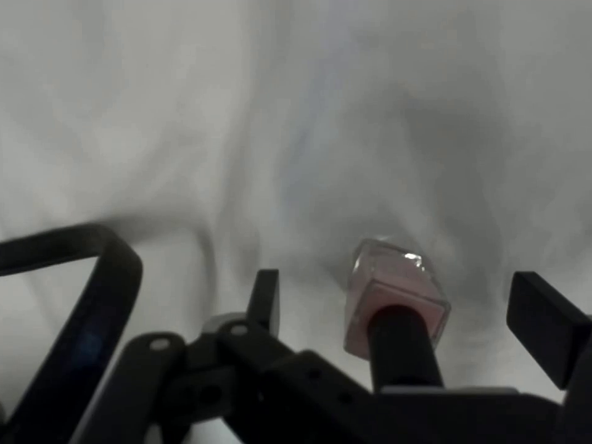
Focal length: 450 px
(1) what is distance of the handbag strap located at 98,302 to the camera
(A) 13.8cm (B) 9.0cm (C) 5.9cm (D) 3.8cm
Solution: (A) 13.8cm
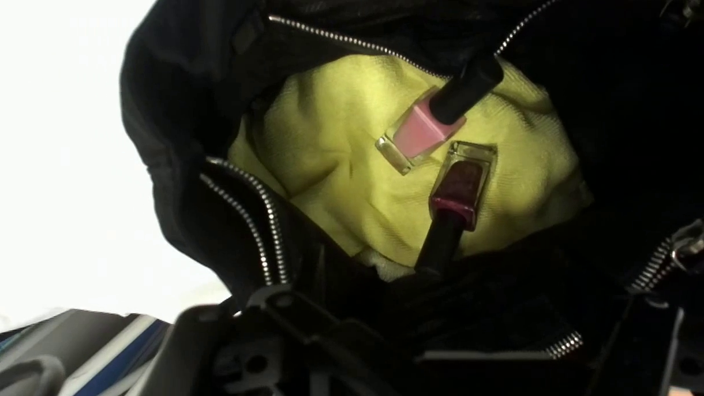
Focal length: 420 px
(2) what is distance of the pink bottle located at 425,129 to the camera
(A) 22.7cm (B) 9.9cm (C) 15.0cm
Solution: (A) 22.7cm
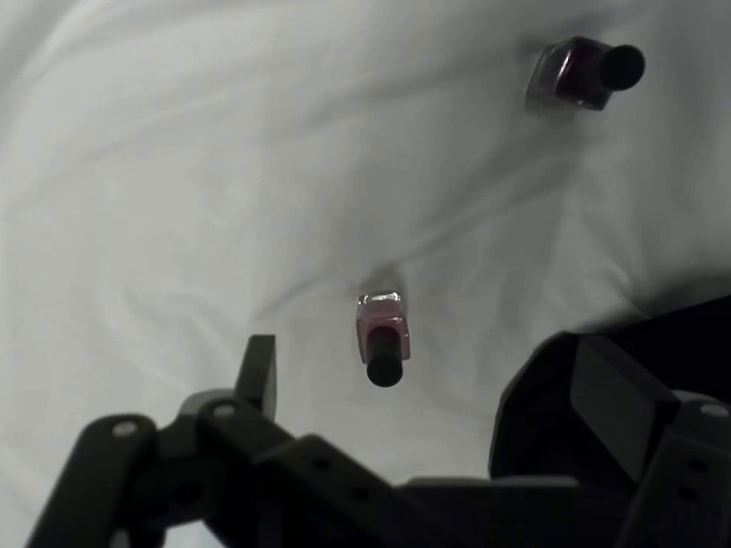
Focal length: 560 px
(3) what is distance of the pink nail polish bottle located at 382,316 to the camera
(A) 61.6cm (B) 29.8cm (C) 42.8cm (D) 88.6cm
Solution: (B) 29.8cm
